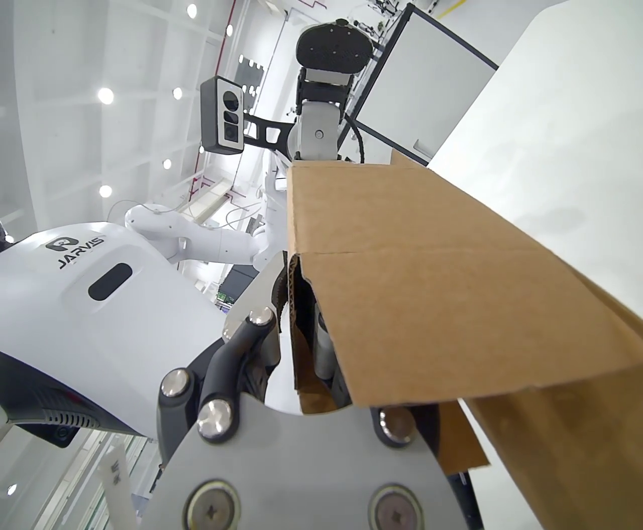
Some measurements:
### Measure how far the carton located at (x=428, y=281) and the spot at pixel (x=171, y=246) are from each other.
56.7 cm.

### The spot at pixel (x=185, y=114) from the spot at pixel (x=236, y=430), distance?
654.9 cm.

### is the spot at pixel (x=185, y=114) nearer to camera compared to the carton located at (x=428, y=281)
No.

